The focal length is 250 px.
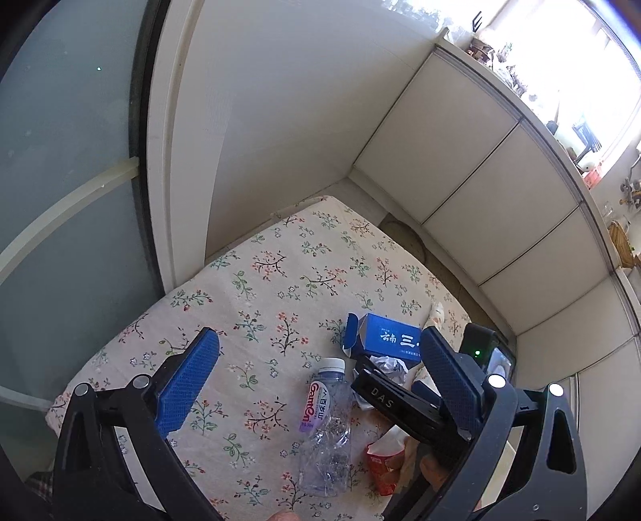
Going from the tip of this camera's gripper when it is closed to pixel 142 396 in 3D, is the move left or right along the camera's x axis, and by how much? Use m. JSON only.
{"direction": "left", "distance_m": 0.057}

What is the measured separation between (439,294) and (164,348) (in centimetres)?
50.5

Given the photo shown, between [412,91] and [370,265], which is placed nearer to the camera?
[370,265]

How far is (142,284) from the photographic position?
0.253 m

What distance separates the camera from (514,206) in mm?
715

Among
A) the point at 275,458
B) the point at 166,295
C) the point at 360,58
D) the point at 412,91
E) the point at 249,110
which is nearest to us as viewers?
the point at 275,458

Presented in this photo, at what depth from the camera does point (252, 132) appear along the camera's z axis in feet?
1.248

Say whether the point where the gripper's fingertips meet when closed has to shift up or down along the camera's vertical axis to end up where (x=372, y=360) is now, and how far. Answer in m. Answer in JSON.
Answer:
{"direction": "down", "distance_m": 0.083}

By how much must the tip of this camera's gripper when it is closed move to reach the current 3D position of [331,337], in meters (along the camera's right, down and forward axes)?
(0.015, 0.072, 0.209)

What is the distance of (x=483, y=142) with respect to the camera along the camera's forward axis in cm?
67.1

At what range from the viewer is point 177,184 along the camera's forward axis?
0.178m

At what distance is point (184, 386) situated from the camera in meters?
0.073

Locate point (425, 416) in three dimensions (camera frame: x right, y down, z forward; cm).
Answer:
(7.3, 10.7, 13.6)

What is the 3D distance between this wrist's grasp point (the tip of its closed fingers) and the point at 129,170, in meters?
0.172

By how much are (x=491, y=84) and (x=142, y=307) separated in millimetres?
1108

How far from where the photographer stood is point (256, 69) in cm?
26.2

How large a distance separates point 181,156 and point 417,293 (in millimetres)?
441

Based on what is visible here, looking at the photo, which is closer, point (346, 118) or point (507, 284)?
point (346, 118)

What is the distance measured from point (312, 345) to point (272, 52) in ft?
1.371

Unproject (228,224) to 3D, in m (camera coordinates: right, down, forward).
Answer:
(-0.223, -0.091, 0.564)

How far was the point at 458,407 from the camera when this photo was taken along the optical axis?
0.216ft

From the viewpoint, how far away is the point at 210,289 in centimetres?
29.7

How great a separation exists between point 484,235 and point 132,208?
3.548 feet

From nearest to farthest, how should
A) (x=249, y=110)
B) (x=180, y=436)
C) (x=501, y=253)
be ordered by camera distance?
(x=180, y=436), (x=249, y=110), (x=501, y=253)

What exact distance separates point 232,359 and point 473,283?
110.4cm

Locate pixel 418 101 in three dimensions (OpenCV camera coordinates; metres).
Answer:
(0.364, -0.594, 0.723)

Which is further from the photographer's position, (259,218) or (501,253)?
(501,253)
